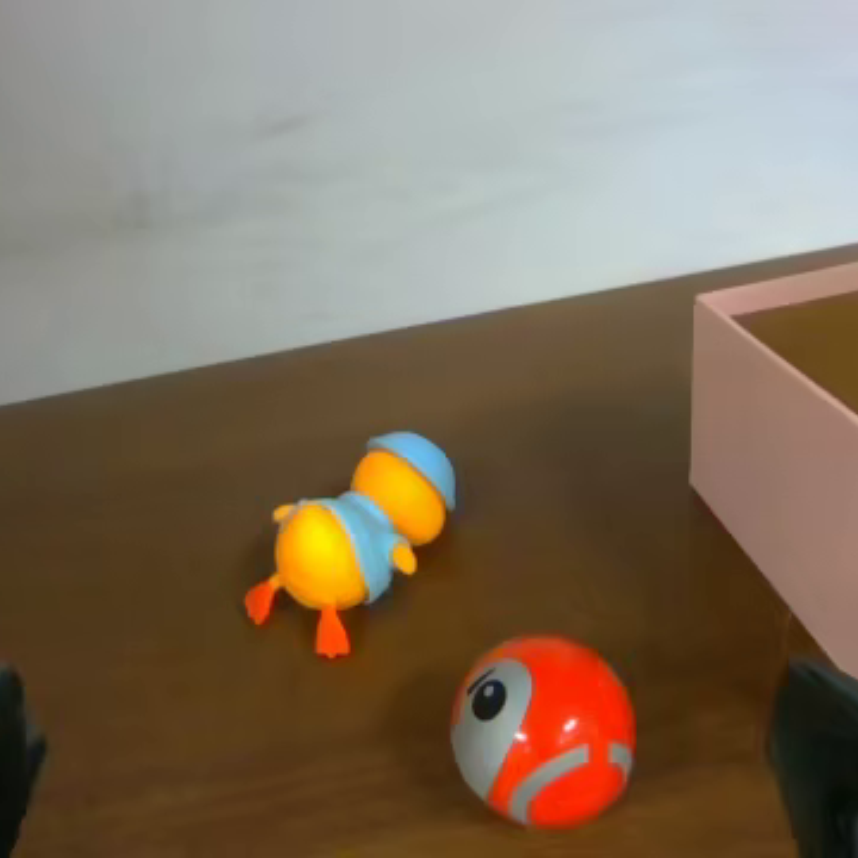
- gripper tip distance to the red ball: 145 millimetres
